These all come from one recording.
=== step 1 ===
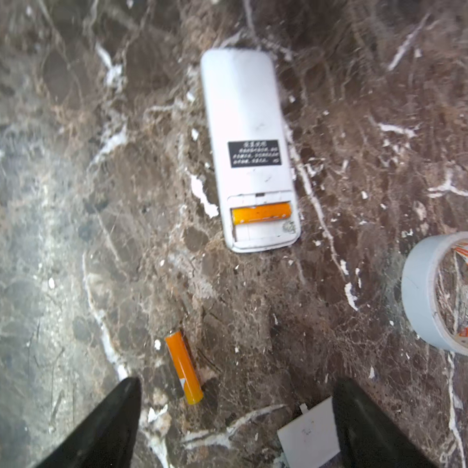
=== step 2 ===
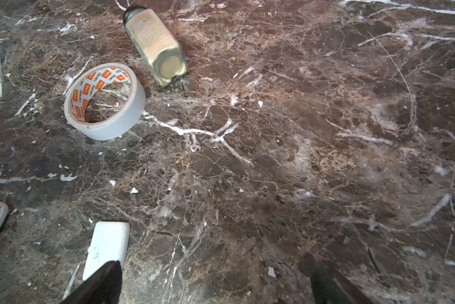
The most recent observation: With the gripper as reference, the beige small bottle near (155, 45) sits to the left.
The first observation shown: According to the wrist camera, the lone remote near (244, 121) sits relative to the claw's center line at 8cm up.
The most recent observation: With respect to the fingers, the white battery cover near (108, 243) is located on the left.
